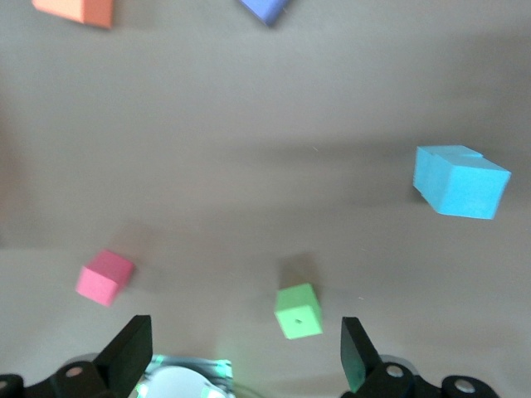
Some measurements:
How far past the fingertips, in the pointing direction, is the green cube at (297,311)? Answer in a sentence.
The gripper's remaining advance to be level with the green cube at (297,311) is 33.9 centimetres.
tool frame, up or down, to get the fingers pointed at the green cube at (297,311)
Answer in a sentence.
In the tool frame, the vertical direction toward the green cube at (297,311) is down.
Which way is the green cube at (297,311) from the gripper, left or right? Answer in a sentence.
To line up with the green cube at (297,311), the gripper must shift right.
